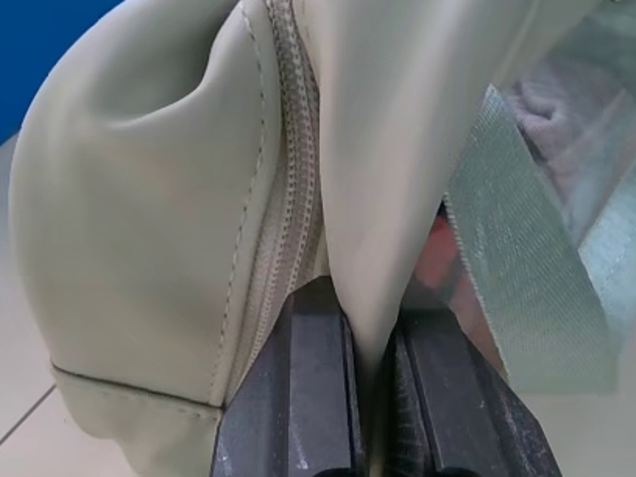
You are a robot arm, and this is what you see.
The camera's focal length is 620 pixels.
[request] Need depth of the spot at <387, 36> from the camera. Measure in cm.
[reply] 8.8
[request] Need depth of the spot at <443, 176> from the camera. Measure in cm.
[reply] 8.3
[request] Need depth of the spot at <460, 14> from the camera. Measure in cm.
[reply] 8.6
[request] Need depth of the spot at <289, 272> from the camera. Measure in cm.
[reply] 10.7
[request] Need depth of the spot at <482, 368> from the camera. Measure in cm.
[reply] 7.2
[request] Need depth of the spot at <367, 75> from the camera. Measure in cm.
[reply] 8.8
